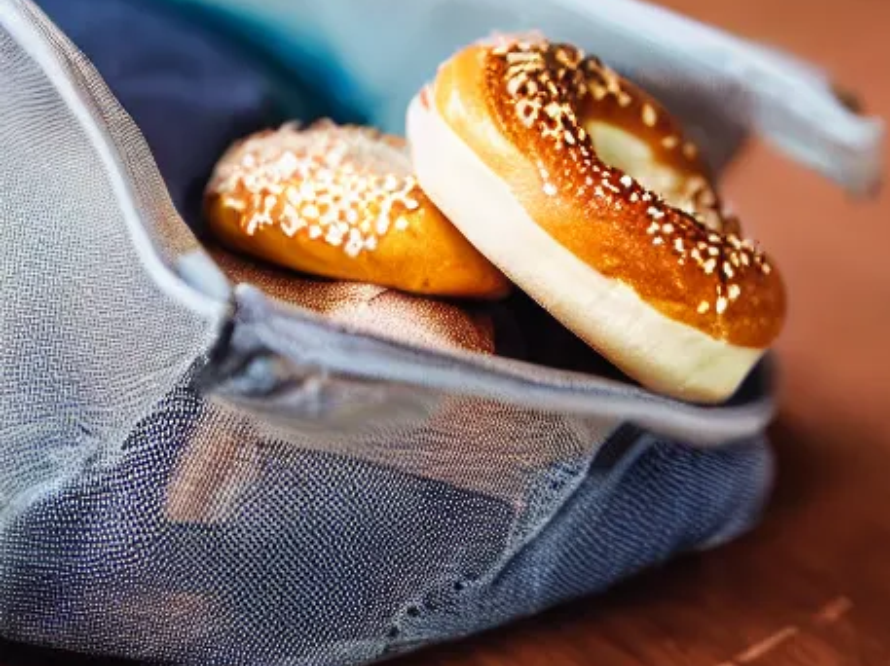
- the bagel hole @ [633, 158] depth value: 59.1 cm.
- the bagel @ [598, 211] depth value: 54.0 cm.
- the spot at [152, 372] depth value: 51.3 cm.
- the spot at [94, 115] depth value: 51.7 cm.
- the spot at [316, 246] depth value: 55.5 cm.
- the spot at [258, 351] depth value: 47.5 cm.
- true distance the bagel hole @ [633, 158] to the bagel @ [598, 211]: 5.4 cm.
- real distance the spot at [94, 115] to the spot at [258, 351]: 7.6 cm.
